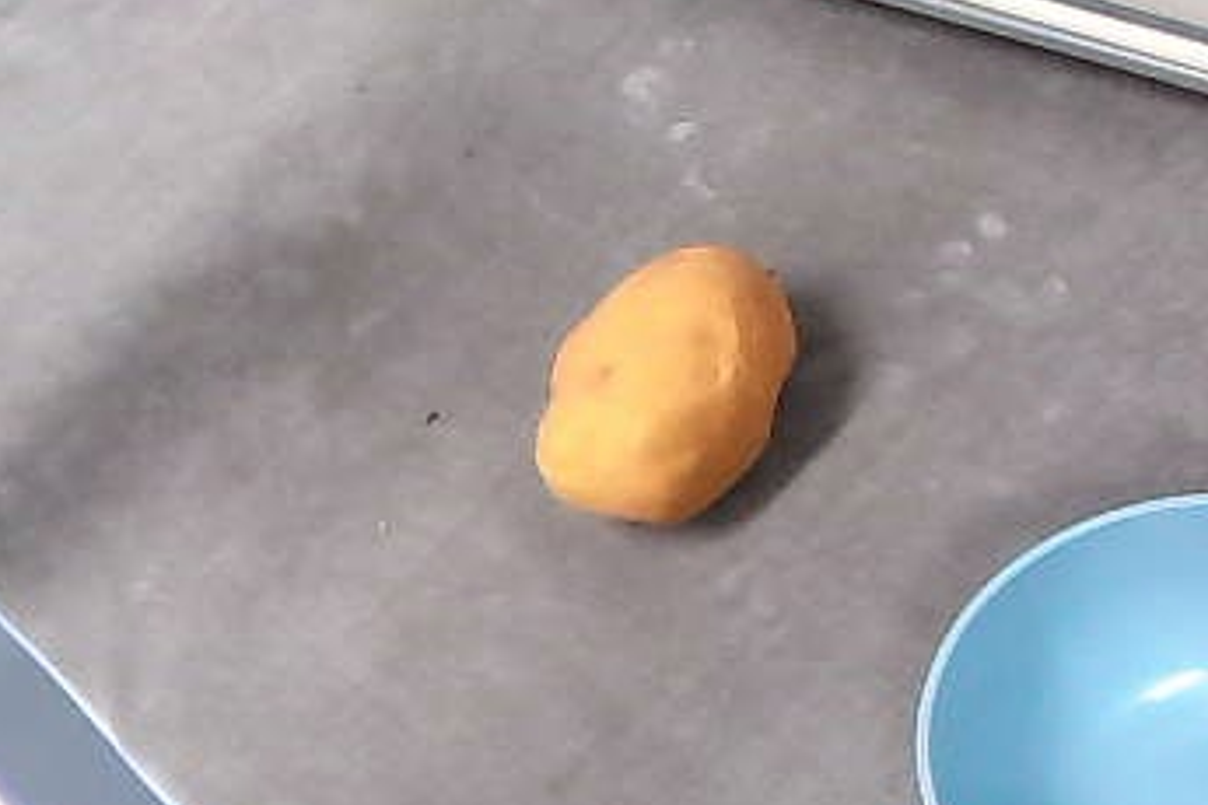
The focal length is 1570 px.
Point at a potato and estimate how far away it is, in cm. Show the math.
Location: (674, 369)
Endpoints: (622, 517), (713, 245)
Size in pixels = sqrt((713 - 622)^2 + (517 - 245)^2) = 287 px
Real size ≈ 8.5 cm
Distance = focal length * real size / size in pixels = 1570 * 8.5 / 287 = 46.5 cm
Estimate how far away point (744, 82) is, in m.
0.562
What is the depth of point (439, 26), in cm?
64.6
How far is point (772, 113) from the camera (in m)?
0.549
